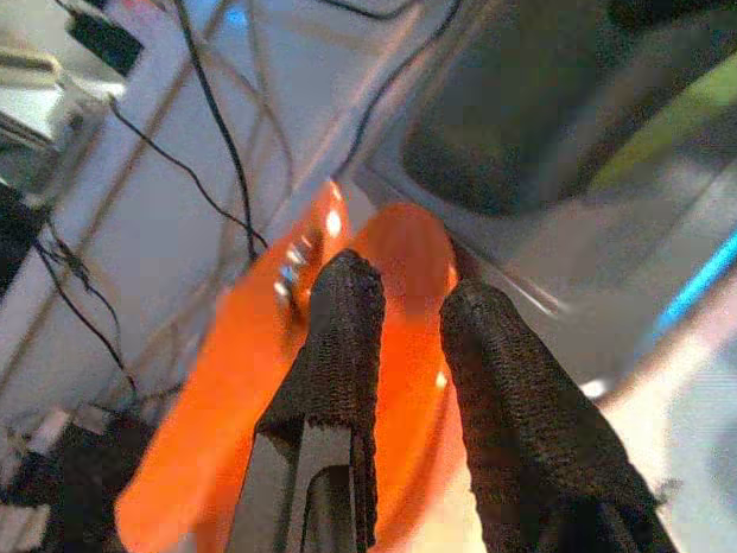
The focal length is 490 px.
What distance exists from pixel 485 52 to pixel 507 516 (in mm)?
486

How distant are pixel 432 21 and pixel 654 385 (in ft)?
1.654

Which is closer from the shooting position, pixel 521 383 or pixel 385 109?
pixel 521 383

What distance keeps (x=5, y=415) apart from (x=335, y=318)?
73.7 centimetres

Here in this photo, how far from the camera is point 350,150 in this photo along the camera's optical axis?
563mm

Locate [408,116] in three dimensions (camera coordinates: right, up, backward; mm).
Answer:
(39, 156, -470)

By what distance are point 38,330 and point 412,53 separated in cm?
55.1

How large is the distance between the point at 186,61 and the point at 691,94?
47.4 cm

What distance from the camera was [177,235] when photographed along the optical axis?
0.557 metres

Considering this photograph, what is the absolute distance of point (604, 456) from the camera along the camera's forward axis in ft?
0.198

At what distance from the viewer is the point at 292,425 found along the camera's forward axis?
0.065 metres

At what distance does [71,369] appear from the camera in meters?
0.608

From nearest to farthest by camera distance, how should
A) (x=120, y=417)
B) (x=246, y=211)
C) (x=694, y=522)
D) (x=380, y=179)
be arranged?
(x=694, y=522), (x=380, y=179), (x=246, y=211), (x=120, y=417)

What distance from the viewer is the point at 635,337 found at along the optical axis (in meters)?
0.130

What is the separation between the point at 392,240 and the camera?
0.278 meters

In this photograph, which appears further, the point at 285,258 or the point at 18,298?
the point at 18,298

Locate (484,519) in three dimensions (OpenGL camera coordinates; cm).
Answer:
(1.8, -3.7, -7.3)

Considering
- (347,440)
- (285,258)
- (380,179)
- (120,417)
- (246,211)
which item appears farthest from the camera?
(120,417)

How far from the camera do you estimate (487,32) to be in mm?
465

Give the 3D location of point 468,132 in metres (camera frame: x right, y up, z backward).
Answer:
(0.098, 0.142, -0.472)

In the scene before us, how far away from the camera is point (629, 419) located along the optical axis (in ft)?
0.411

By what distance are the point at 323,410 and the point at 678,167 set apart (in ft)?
0.481
